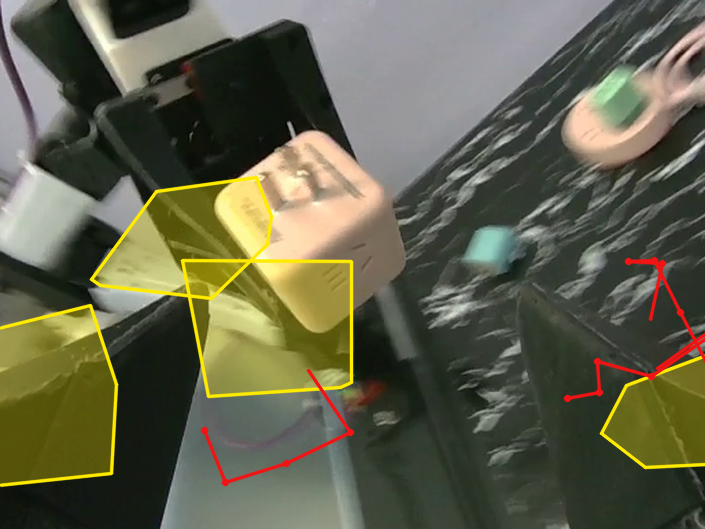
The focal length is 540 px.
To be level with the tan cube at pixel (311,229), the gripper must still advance 48 millimeters.
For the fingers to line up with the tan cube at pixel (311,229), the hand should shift 19 millimeters left.
